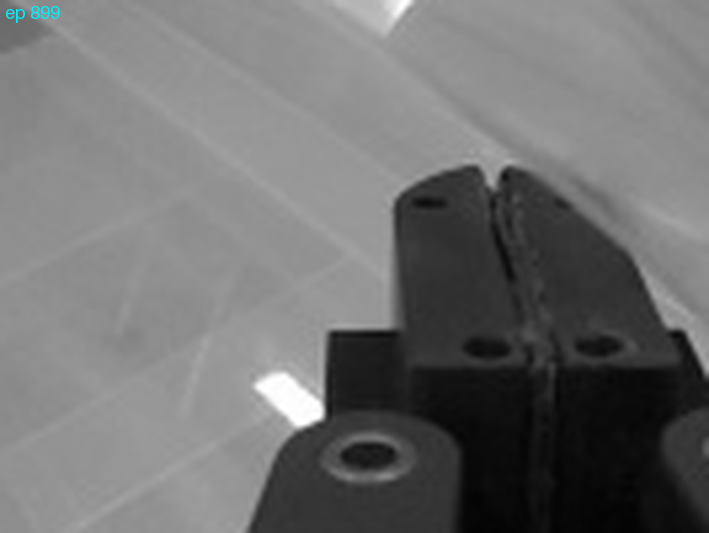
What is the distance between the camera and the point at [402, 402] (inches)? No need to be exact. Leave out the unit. 3
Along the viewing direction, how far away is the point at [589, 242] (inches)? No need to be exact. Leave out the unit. 4
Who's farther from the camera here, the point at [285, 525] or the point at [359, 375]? point at [359, 375]
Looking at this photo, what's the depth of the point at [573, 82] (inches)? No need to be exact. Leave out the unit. 4
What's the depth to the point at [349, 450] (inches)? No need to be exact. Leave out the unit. 3
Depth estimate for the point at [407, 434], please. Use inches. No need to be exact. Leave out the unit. 3
